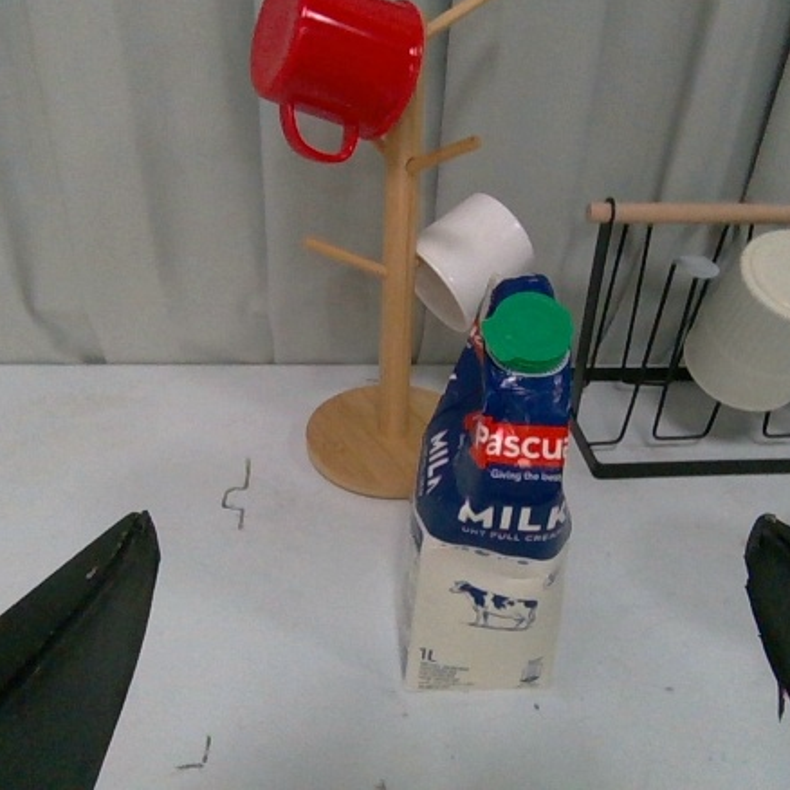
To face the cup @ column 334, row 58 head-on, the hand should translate 1.1 inches left and 1.0 inches up.
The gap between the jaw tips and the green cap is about 6.6 inches.
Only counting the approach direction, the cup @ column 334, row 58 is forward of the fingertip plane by 11.9 inches.
